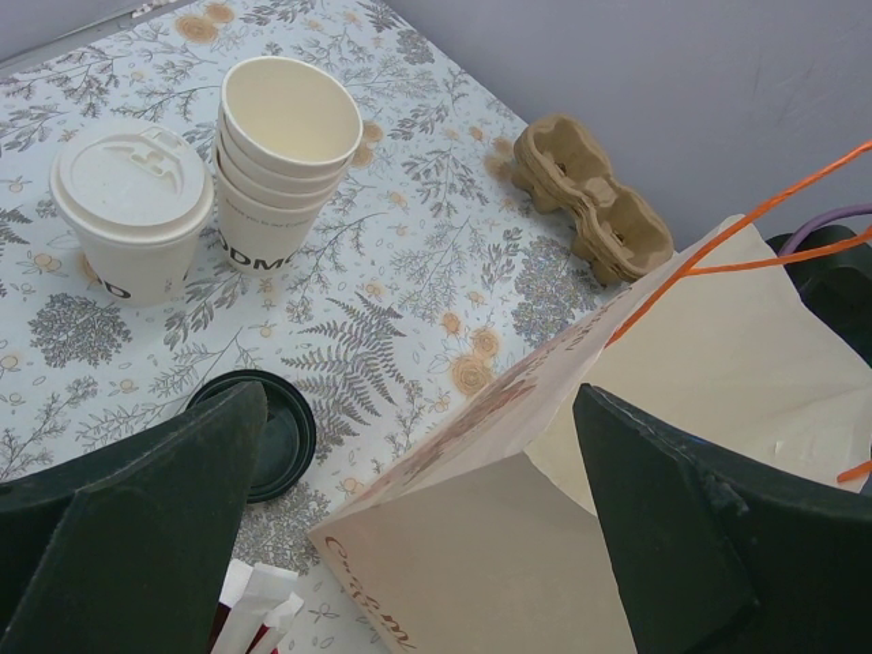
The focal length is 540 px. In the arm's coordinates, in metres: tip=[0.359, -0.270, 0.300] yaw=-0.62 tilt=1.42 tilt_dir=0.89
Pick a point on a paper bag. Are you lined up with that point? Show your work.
Paper bag: pixel (470, 551)
Where the gripper would land, going straight down: (266, 542)
Offset right in the picture ≈ 0.061 m
Offset up in the picture ≈ -0.025 m
Picture right, in the arm's axes = (cos(yaw), sin(yaw)) = (cos(-0.62), sin(-0.62)) = (0.814, -0.581)
Picture up, in the arm's axes = (-sin(yaw), cos(yaw)) = (0.581, 0.814)
Move = offset right × picture right + offset up × picture up = 0.061 × (0.814, -0.581) + (-0.025) × (0.581, 0.814) = (0.035, -0.056) m
Goal = tip + move = (0.359, -0.270) + (0.035, -0.056) = (0.394, -0.326) m
Length of the move = √(0.035² + (-0.056)²) = 0.066 m
Lined up (within 0.02 m)? 0.066 ≥ 0.02, so no
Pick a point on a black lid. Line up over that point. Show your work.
Black lid: pixel (286, 453)
Where the gripper would land, going straight down: (266, 542)
Offset right in the picture ≈ 0.003 m
Offset up in the picture ≈ 0.060 m
Picture right, in the arm's axes = (cos(yaw), sin(yaw)) = (cos(-0.62), sin(-0.62)) = (0.814, -0.581)
Picture up, in the arm's axes = (-sin(yaw), cos(yaw)) = (0.581, 0.814)
Move = offset right × picture right + offset up × picture up = 0.003 × (0.814, -0.581) + 0.060 × (0.581, 0.814) = (0.037, 0.047) m
Goal = tip + move = (0.359, -0.270) + (0.037, 0.047) = (0.396, -0.223) m
Length of the move = √(0.037² + 0.047²) = 0.060 m
Lined up before the move (within 0.02 m)? 0.060 ≥ 0.02, so no
